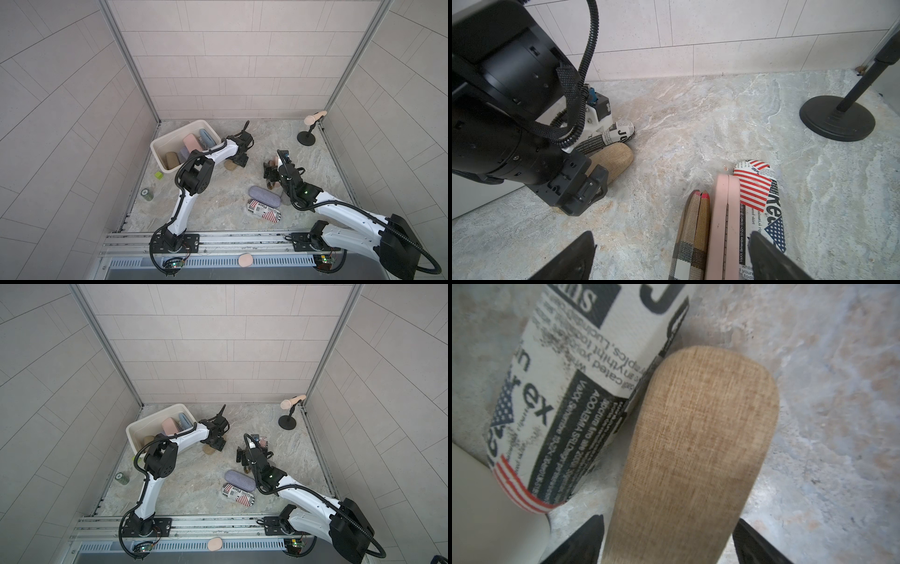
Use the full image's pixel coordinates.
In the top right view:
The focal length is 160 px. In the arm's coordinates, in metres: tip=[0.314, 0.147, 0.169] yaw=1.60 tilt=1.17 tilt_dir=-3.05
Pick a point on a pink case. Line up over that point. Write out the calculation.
Pink case: at (723, 218)
Where the gripper would land: (683, 262)
Gap right in the picture ~ 0.049 m
Gap up in the picture ~ 0.038 m
Picture right, in the arm's axes = (cos(yaw), sin(yaw)) = (cos(1.60), sin(1.60)) = (-0.029, 1.000)
Picture up, in the arm's axes = (-sin(yaw), cos(yaw)) = (-1.000, -0.029)
Move = gap right * picture right + gap up * picture up = 0.049 * (-0.029, 1.000) + 0.038 * (-1.000, -0.029) = (-0.039, 0.048) m
Goal = tip + move = (0.314, 0.147) + (-0.039, 0.048) = (0.275, 0.195) m
Distance to move = sqrt((-0.039)**2 + 0.048**2) = 0.062 m
Lined up already (within 0.02 m)? 0.062 >= 0.02, so no
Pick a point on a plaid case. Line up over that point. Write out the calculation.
Plaid case: at (693, 230)
Where the gripper would land: (683, 262)
Gap right in the picture ~ 0.015 m
Gap up in the picture ~ 0.030 m
Picture right, in the arm's axes = (cos(yaw), sin(yaw)) = (cos(1.60), sin(1.60)) = (-0.029, 1.000)
Picture up, in the arm's axes = (-sin(yaw), cos(yaw)) = (-1.000, -0.029)
Move = gap right * picture right + gap up * picture up = 0.015 * (-0.029, 1.000) + 0.030 * (-1.000, -0.029) = (-0.030, 0.014) m
Goal = tip + move = (0.314, 0.147) + (-0.030, 0.014) = (0.284, 0.161) m
Distance to move = sqrt((-0.030)**2 + 0.014**2) = 0.033 m
Lined up already (within 0.02 m)? 0.033 >= 0.02, so no
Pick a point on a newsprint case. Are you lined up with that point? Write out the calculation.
Newsprint case: at (619, 131)
Where the gripper would land: (683, 262)
Gap right in the picture ~ -0.128 m
Gap up in the picture ~ 0.220 m
Picture right, in the arm's axes = (cos(yaw), sin(yaw)) = (cos(1.60), sin(1.60)) = (-0.029, 1.000)
Picture up, in the arm's axes = (-sin(yaw), cos(yaw)) = (-1.000, -0.029)
Move = gap right * picture right + gap up * picture up = -0.128 * (-0.029, 1.000) + 0.220 * (-1.000, -0.029) = (-0.216, -0.134) m
Goal = tip + move = (0.314, 0.147) + (-0.216, -0.134) = (0.098, 0.013) m
Distance to move = sqrt((-0.216)**2 + (-0.134)**2) = 0.254 m
Lined up (within 0.02 m)? 0.254 >= 0.02, so no
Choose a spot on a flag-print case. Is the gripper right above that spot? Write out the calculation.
Flag-print case: at (757, 193)
Where the gripper would land: (683, 262)
Gap right in the picture ~ 0.109 m
Gap up in the picture ~ 0.078 m
Picture right, in the arm's axes = (cos(yaw), sin(yaw)) = (cos(1.60), sin(1.60)) = (-0.029, 1.000)
Picture up, in the arm's axes = (-sin(yaw), cos(yaw)) = (-1.000, -0.029)
Move = gap right * picture right + gap up * picture up = 0.109 * (-0.029, 1.000) + 0.078 * (-1.000, -0.029) = (-0.081, 0.107) m
Goal = tip + move = (0.314, 0.147) + (-0.081, 0.107) = (0.233, 0.254) m
Distance to move = sqrt((-0.081)**2 + 0.107**2) = 0.134 m
Lined up (within 0.02 m)? 0.134 >= 0.02, so no
